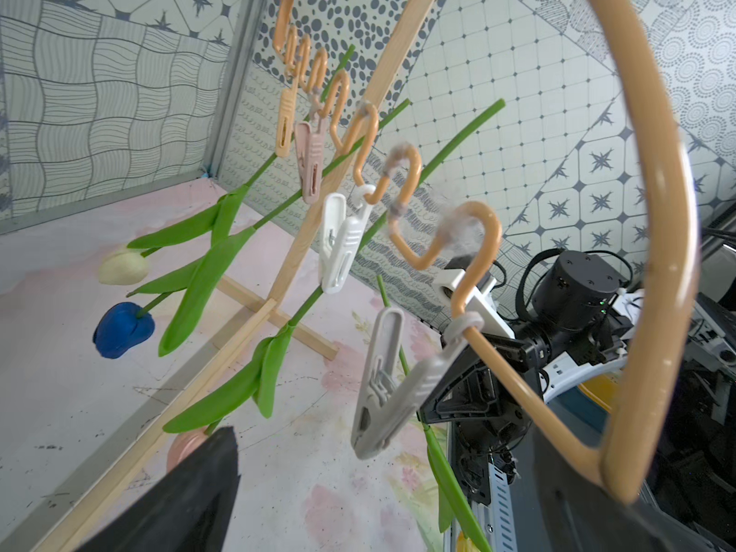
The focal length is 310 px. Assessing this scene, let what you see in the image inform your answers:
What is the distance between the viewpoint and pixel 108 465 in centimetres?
32.6

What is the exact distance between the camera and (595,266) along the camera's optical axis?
0.297 m

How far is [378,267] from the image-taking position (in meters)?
0.831

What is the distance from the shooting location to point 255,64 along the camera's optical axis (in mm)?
690

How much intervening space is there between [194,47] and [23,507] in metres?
0.650

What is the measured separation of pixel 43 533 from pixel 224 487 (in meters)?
0.330

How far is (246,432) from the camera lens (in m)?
0.406

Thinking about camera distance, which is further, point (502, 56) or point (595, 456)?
point (502, 56)

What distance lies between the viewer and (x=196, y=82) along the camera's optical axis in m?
0.632

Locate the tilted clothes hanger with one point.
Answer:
(666, 200)

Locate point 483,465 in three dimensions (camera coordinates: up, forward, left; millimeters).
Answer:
(-303, 526, -199)

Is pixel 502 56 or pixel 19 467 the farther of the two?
pixel 502 56

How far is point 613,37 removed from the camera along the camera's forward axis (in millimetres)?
60

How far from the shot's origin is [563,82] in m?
0.549

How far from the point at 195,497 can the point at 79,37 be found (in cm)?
58.8

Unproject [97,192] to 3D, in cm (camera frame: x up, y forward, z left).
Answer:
(13.9, 57.3, 47.4)

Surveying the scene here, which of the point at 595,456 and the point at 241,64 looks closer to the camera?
the point at 595,456

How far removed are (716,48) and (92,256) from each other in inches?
40.83
